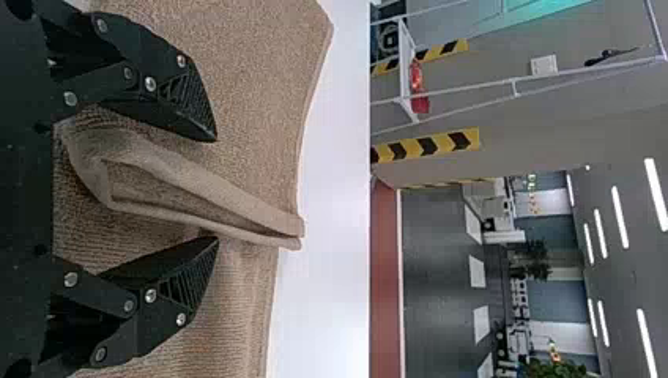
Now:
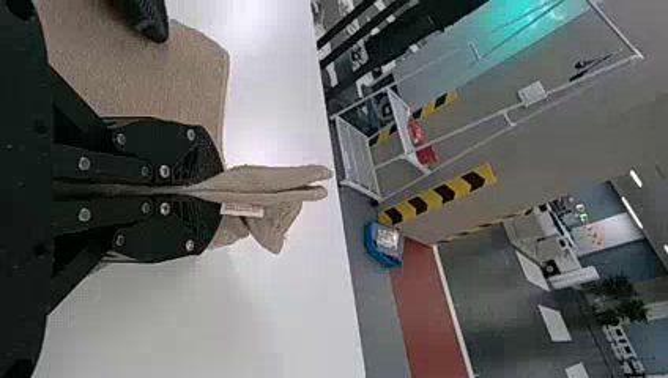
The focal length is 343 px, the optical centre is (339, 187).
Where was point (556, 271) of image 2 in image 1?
[492, 228]
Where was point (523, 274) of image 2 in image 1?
[465, 227]
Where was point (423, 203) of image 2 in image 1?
[402, 151]
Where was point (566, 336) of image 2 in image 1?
[482, 283]
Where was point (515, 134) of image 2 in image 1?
[514, 105]
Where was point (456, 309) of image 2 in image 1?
[402, 250]
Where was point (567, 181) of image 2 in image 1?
[542, 161]
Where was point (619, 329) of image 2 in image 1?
[523, 283]
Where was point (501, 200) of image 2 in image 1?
[476, 164]
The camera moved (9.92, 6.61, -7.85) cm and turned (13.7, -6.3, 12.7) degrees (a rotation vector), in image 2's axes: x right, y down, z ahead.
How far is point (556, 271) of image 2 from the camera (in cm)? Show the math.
Match in image 1: (492, 228)
Lens distortion: small
Without the rotation = (492, 228) rotated by (-13.7, 6.3, -12.7) degrees = (564, 276)
Disparity in x = 564 - 556 = 8 px, too small to triangulate
Estimated depth ≈ 775.2 cm
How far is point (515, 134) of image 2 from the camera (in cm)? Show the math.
Match in image 1: (514, 105)
Lens distortion: small
Without the rotation = (514, 105) rotated by (-13.7, 6.3, -12.7) degrees = (541, 145)
Disparity in x = 541 - 515 = 26 px
Pixels from centre = 541 - 339 = 202 px
Depth = (focal length * move right - pixels from centre * move ahead) / disparity = (343 * 9.92 - 202 * (-7.85)) / 26 = (3402.56 - (-1585.7)) / 26 = 4988.26 / 26 = 191.9 cm
